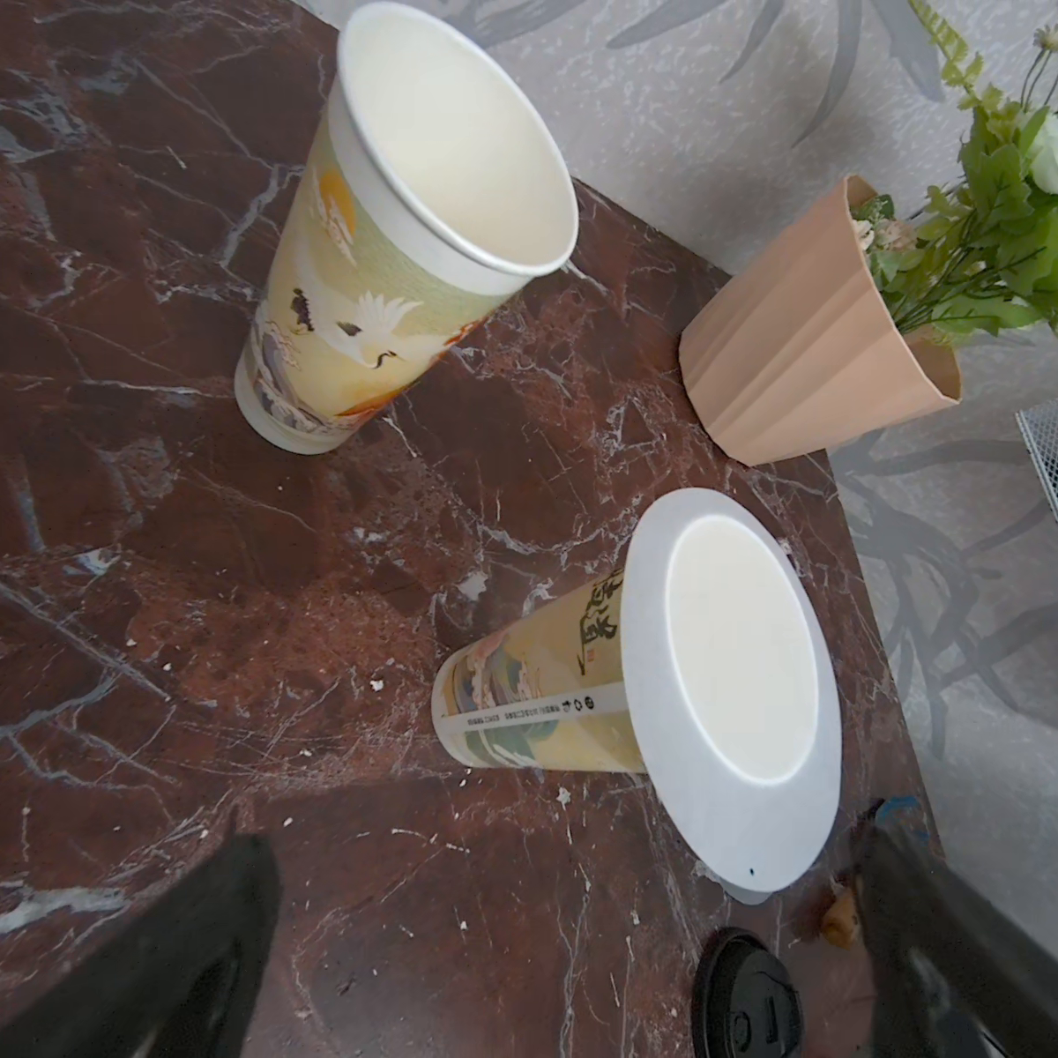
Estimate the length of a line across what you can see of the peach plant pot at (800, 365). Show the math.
True size: about 17.6 cm
Edges: (688, 396), (882, 300)
Size in pixels = sqrt((882 - 688)^2 + (396 - 300)^2) = 216 px
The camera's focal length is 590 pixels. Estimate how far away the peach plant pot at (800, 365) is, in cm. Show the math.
Depth = focal length * true size / size in pixels = 590 * 17.6 / 216 = 48.1 cm
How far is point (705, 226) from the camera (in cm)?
67.5
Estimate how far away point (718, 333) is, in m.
0.534
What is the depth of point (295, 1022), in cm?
23.0
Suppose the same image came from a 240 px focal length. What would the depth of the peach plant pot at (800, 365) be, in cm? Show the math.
Depth = focal length * true size / size in pixels = 240 * 17.6 / 216 = 19.6 cm
